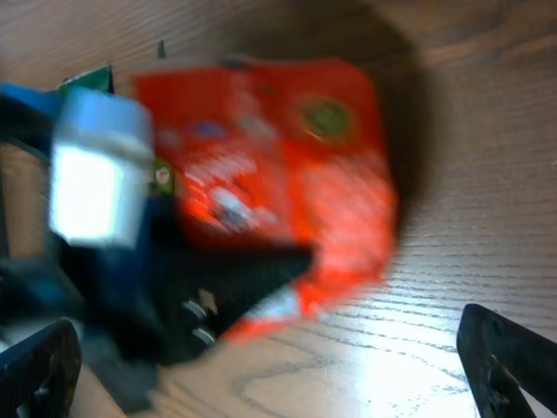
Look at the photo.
Tell me the distance between the camera and pixel 439,318. [cm] Tell me briefly. 22.7 cm, roughly.
What's the z-distance of pixel 128,370 from the camera, in cm? Tell me briefly. It's about 15.5 cm away.
How far is pixel 267,220 from where the picture was taken, in cm? Tell me briefly. Pixel 267,220 sits about 17.2 cm away.
What's the distance between pixel 439,318 and pixel 497,165, in cm? Tell me briefly. About 9.3 cm.
please estimate depth for pixel 550,36
[cm] Tell me briefly. The camera is 18.5 cm from pixel 550,36.
